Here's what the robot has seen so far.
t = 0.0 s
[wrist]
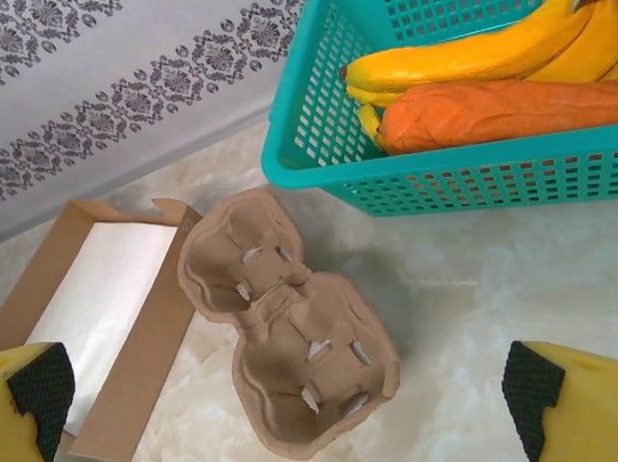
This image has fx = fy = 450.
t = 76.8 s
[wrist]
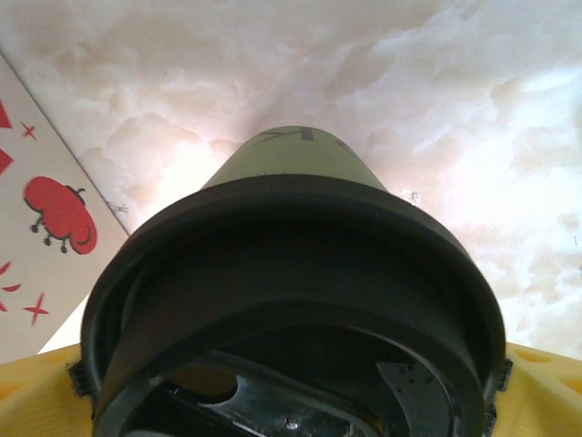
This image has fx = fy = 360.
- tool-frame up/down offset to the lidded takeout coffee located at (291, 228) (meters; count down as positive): -0.044
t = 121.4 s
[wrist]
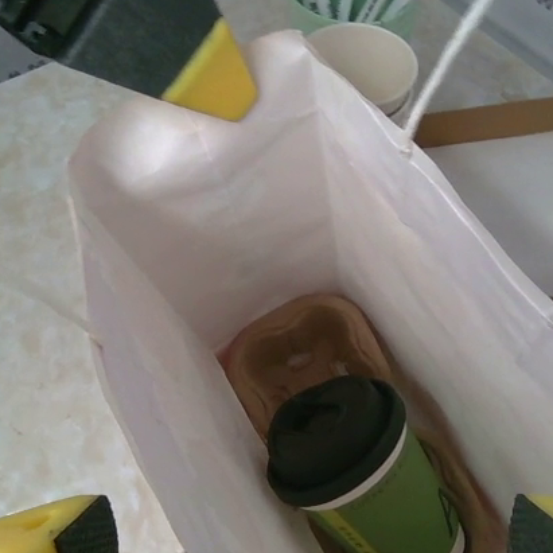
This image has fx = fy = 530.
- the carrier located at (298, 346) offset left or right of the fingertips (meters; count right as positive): -0.009
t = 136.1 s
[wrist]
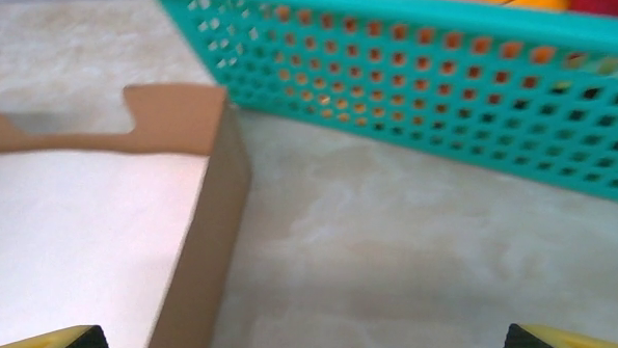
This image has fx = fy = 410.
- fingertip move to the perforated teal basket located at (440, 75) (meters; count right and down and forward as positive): 0.057, -0.042, 0.108
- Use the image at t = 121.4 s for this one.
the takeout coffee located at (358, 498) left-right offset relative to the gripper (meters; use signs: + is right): 0.024
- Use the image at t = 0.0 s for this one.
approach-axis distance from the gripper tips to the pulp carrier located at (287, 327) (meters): 0.179
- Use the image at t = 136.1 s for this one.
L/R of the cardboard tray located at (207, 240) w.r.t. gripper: left
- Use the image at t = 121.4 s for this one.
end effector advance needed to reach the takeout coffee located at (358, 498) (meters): 0.135
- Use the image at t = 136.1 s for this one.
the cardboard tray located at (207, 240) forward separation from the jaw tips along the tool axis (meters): 0.079
